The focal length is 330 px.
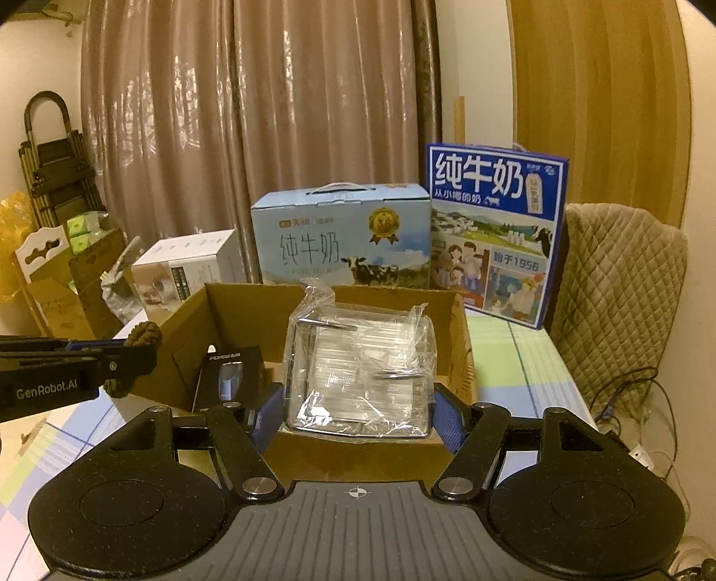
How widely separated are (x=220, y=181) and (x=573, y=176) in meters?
1.427

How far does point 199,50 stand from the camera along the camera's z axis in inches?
40.92

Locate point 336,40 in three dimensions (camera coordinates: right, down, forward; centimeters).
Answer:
(-8.3, -108.5, 103.2)

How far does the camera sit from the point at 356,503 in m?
0.053

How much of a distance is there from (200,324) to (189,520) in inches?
16.07

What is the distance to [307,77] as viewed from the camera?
1.136m

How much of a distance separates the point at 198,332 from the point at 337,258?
23.4 centimetres

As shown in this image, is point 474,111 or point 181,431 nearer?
point 181,431

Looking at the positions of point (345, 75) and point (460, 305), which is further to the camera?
point (345, 75)

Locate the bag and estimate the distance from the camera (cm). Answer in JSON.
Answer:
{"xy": [360, 371], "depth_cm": 13.5}

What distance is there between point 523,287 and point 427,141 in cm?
95.7

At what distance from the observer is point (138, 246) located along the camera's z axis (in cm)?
105.8

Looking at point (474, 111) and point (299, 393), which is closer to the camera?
point (299, 393)

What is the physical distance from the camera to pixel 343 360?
5.42 inches

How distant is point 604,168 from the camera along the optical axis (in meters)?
0.483

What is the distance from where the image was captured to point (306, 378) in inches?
5.24

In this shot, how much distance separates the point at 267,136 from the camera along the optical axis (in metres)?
1.274

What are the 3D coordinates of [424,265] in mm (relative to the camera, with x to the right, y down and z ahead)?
(106, -69, 519)
